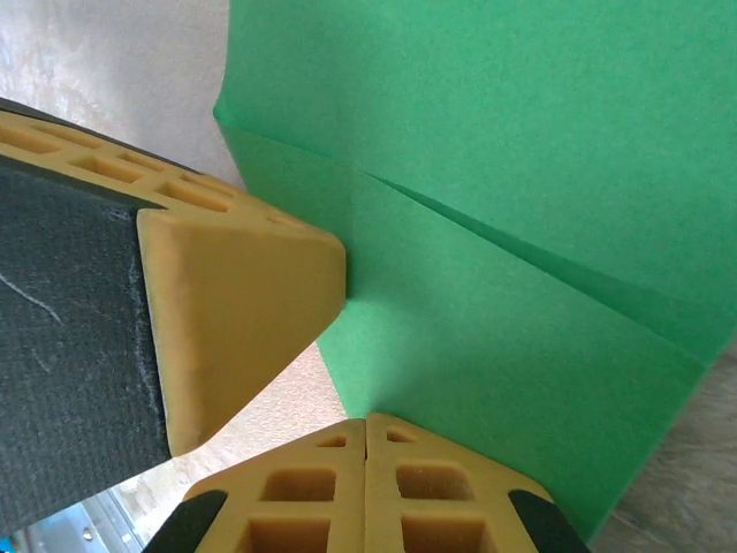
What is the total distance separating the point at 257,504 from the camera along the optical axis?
0.060 meters

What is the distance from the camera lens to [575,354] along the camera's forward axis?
0.062 meters

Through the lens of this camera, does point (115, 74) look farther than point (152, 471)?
No

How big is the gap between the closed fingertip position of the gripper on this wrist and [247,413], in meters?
0.050

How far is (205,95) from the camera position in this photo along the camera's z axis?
0.105 m

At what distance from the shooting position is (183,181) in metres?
0.079

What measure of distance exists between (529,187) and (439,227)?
0.61 inches

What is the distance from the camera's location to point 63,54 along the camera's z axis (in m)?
0.152

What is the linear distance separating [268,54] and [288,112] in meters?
0.012

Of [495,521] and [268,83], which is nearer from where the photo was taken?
[495,521]

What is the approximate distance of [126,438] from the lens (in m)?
0.060

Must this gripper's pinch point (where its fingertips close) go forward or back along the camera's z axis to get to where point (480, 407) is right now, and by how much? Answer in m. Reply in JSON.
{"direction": "back", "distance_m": 0.020}

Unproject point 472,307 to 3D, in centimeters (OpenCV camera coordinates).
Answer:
(1.7, 0.5, 7.1)

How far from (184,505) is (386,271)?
0.047 metres

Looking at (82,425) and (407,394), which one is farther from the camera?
(407,394)

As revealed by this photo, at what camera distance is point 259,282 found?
67 millimetres

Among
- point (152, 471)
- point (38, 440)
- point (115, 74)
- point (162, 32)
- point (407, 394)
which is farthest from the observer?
point (152, 471)

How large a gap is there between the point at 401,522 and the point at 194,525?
0.026 m

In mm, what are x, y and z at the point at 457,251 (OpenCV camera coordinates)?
(14, -3, 71)

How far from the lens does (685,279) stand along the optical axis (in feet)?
0.170

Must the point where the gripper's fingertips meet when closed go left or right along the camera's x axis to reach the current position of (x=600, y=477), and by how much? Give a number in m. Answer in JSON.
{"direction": "right", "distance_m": 0.032}

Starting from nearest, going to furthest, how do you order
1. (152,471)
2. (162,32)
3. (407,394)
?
(407,394), (162,32), (152,471)

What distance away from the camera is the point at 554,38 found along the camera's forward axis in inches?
2.16

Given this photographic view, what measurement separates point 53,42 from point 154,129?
0.233 ft

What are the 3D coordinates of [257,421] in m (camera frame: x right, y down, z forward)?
(-0.030, 0.041, 0.127)

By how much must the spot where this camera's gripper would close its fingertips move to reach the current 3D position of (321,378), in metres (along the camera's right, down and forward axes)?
(-0.011, -0.010, 0.009)

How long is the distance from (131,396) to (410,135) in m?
0.055
